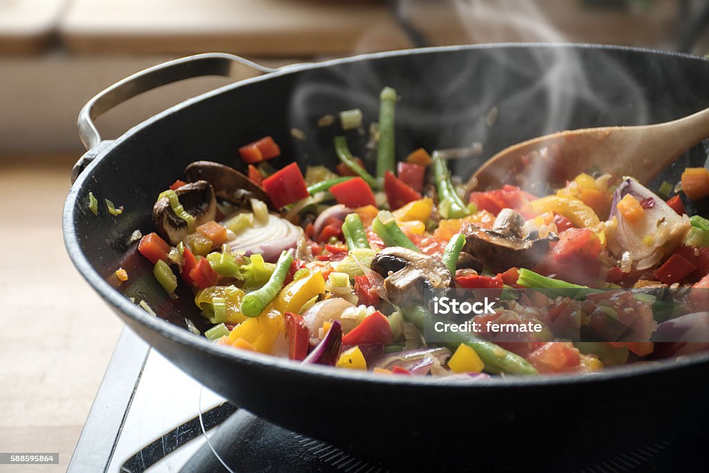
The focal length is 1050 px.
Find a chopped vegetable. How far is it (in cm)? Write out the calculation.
Pixel: (386, 132)
Edges: (382, 179), (388, 87)
Apparent span = sqrt((388 - 382)**2 + (179 - 87)**2) = 92 px
True span ~ 5.0 cm
Distance = focal length * true span / apparent span = 1050 * 5.0 / 92 = 57.1 cm
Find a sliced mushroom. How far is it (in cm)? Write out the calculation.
Pixel: (506, 243)
Edges: (466, 240), (558, 239)
Apparent span = sqrt((558 - 466)**2 + (240 - 239)**2) = 92 px
True span ~ 4.1 cm
Distance = focal length * true span / apparent span = 1050 * 4.1 / 92 = 46.8 cm
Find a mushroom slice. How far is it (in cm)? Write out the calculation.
Pixel: (227, 182)
Edges: (187, 166), (272, 204)
Apparent span = sqrt((272 - 187)**2 + (204 - 166)**2) = 93 px
True span ~ 4.5 cm
Distance = focal length * true span / apparent span = 1050 * 4.5 / 93 = 50.8 cm
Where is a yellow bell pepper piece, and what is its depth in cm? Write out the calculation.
Pixel: (567, 210)
Edges: (532, 201), (599, 219)
Apparent span = sqrt((599 - 532)**2 + (219 - 201)**2) = 69 px
True span ~ 3.4 cm
Distance = focal length * true span / apparent span = 1050 * 3.4 / 69 = 51.7 cm
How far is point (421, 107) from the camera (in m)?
0.577
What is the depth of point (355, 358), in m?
0.404
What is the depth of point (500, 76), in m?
0.567
